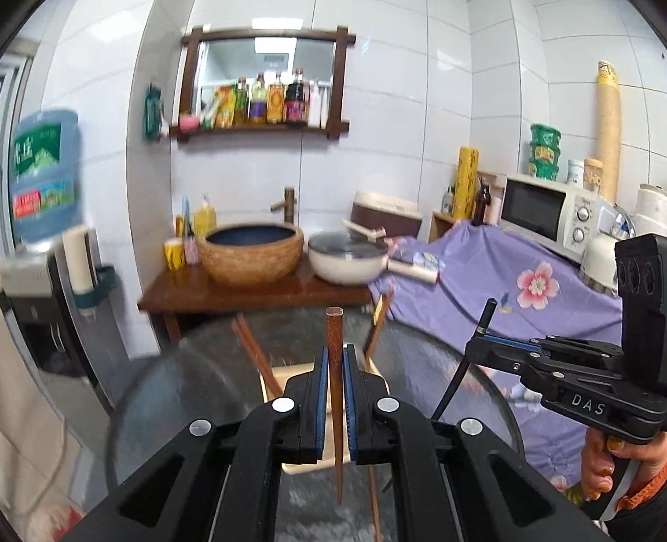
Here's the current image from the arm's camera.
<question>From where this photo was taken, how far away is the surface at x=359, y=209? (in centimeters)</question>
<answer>106.7 centimeters</answer>
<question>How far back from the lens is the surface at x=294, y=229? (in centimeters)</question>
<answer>101.1 centimeters</answer>
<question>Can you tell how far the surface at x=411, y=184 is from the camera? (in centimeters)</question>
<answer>125.6 centimeters</answer>
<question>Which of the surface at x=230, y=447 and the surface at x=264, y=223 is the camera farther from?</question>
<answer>the surface at x=264, y=223</answer>
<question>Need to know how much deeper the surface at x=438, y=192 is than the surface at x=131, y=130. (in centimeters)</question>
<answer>71.6 centimeters</answer>
